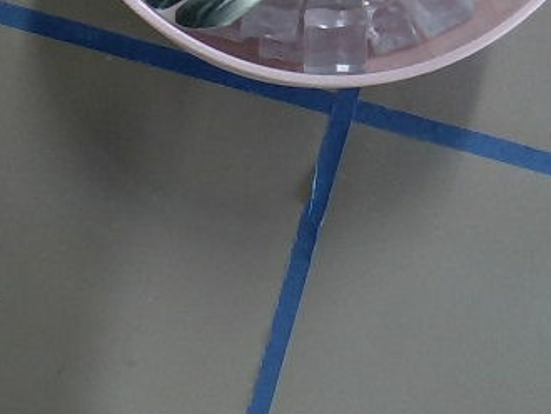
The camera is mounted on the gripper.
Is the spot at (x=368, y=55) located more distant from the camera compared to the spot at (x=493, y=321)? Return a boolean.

False

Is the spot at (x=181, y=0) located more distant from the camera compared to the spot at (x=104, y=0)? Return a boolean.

False

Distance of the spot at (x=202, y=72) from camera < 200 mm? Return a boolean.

False

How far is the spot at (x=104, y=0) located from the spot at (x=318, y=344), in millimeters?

186 mm.

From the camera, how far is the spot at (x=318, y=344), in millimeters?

361 mm.

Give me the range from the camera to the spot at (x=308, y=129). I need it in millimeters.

364 mm.

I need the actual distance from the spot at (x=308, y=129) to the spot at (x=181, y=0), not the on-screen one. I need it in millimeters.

92 mm.

